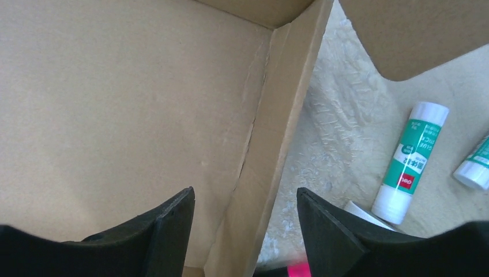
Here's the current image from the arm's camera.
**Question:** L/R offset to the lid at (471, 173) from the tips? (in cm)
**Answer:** 14.8 to the right

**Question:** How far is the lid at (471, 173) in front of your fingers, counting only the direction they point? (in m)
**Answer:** 0.014

